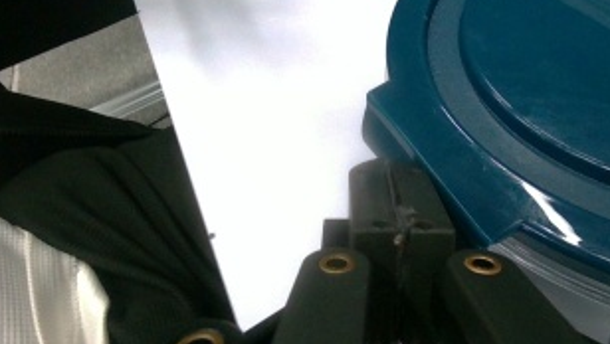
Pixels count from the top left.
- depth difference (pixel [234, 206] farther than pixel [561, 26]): 88 mm
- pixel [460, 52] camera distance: 110 mm
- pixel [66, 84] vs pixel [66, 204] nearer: pixel [66, 204]
